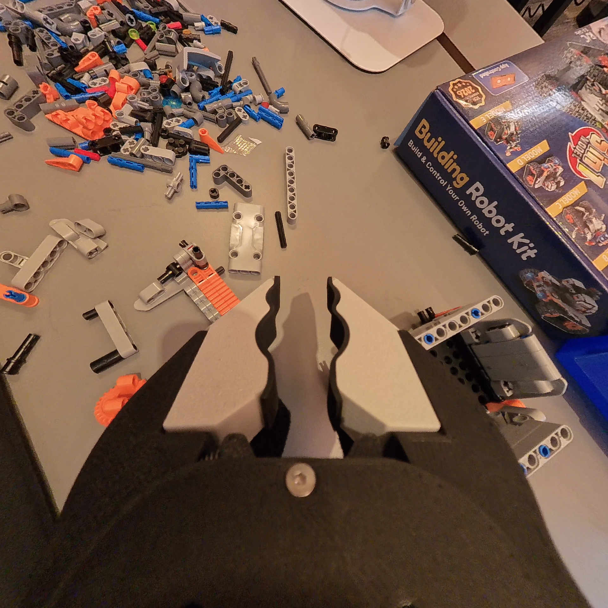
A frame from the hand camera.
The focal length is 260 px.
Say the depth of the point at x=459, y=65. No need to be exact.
approximately 31 centimetres
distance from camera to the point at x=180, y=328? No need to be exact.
approximately 17 centimetres
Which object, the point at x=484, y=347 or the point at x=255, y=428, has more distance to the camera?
the point at x=484, y=347
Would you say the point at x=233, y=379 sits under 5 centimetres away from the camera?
no
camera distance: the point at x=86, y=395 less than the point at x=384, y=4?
yes
